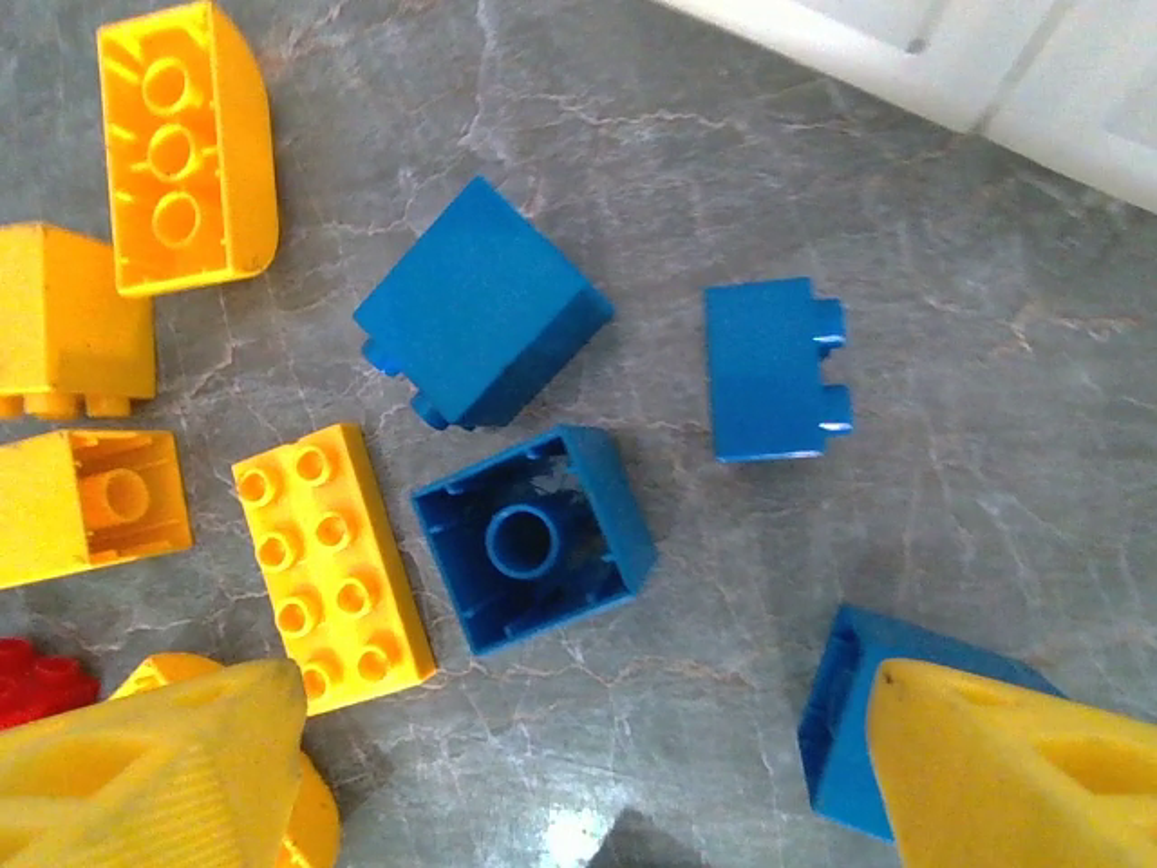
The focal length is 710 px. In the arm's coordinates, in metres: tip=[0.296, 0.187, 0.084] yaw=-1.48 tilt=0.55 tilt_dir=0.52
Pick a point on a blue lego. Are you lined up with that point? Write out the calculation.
Blue lego: pixel (483, 311)
Spot straight below the gripper: (662, 595)
Gap right in the image ≈ -0.030 m
Gap up in the image ≈ 0.059 m
Image right, in the arm's axes = (cos(yaw), sin(yaw)) = (cos(-1.48), sin(-1.48)) = (0.091, -0.996)
Image up, in the arm's axes = (-sin(yaw), cos(yaw)) = (0.996, 0.091)
Move = gap right × image right + gap up × image up = -0.030 × (0.091, -0.996) + 0.059 × (0.996, 0.091) = (0.056, 0.035) m
Goal = tip + move = (0.296, 0.187) + (0.056, 0.035) = (0.352, 0.222) m
Distance to move = √(0.056² + 0.035²) = 0.066 m
Lined up (within 0.02 m)? 0.066 ≥ 0.02, so no
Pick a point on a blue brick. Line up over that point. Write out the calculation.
Blue brick: pixel (772, 333)
Spot straight below the gripper: (662, 595)
Gap right in the image ≈ 0.024 m
Gap up in the image ≈ 0.053 m
Image right, in the arm's axes = (cos(yaw), sin(yaw)) = (cos(-1.48), sin(-1.48)) = (0.091, -0.996)
Image up, in the arm's axes = (-sin(yaw), cos(yaw)) = (0.996, 0.091)
Move = gap right × image right + gap up × image up = 0.024 × (0.091, -0.996) + 0.053 × (0.996, 0.091) = (0.055, -0.019) m
Goal = tip + move = (0.296, 0.187) + (0.055, -0.019) = (0.351, 0.168) m
Distance to move = √(0.055² + (-0.019)²) = 0.058 m
Lined up before moving (within 0.02 m)? 0.058 ≥ 0.02, so no
